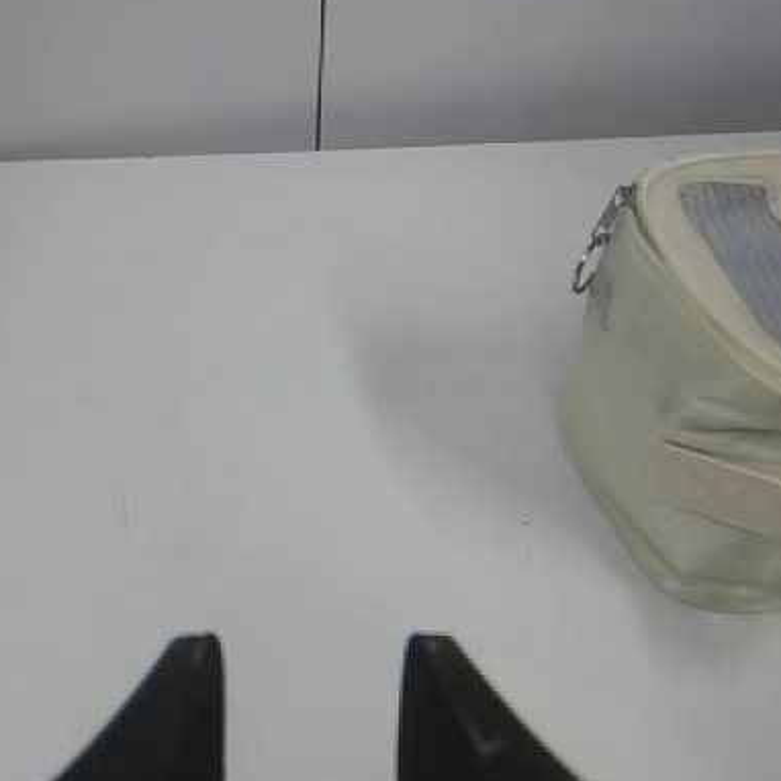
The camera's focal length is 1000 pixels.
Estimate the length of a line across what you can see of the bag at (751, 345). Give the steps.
Actual span ≈ 20.4 cm
Opposite edges: (751, 152), (751, 612)
Span in pixels = 612 − 152 = 460 px
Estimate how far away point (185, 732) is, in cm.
9.1
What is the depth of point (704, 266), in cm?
39.5
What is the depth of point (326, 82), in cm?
74.2
